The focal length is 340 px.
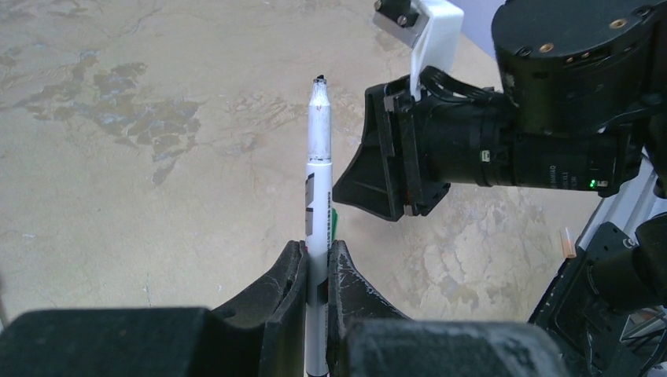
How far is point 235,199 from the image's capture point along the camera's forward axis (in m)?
0.353

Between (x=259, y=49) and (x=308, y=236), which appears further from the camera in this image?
(x=259, y=49)

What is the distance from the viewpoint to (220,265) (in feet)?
1.044

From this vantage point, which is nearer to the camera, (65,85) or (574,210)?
(65,85)

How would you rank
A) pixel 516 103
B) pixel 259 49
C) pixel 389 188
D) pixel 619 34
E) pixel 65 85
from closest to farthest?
pixel 619 34 < pixel 516 103 < pixel 389 188 < pixel 65 85 < pixel 259 49

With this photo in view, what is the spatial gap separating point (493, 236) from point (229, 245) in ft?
1.016

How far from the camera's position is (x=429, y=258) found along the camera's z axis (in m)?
0.378

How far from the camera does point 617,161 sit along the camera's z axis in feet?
0.563

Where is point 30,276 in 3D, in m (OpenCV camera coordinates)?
(-0.253, 0.070, 0.276)

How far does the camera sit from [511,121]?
0.192 m

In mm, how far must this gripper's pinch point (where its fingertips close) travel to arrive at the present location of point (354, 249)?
217

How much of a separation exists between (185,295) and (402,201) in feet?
0.678

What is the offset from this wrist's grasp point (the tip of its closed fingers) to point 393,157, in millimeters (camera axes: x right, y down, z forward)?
(47, -49, 93)

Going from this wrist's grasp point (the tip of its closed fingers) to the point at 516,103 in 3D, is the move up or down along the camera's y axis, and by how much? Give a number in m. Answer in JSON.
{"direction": "up", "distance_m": 0.065}

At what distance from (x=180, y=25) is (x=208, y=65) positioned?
0.266ft

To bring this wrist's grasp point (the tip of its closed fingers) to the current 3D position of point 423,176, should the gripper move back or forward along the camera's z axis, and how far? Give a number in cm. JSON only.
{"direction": "forward", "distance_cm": 8.4}

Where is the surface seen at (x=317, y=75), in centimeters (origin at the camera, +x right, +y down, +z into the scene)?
(-2.9, -16.3, 47.2)

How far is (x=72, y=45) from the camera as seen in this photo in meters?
0.393

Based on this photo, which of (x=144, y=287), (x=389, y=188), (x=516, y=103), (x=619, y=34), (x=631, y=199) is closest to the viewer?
(x=619, y=34)

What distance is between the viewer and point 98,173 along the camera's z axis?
1.083 ft

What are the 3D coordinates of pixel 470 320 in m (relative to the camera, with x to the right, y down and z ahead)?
(0.139, 0.134, 0.353)

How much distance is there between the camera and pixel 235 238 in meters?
0.334

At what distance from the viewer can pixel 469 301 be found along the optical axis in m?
0.365

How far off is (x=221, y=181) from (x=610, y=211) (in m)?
0.533

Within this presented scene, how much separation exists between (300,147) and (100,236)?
0.219 meters

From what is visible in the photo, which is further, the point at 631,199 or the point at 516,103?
the point at 631,199

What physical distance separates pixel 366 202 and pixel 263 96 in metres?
0.223
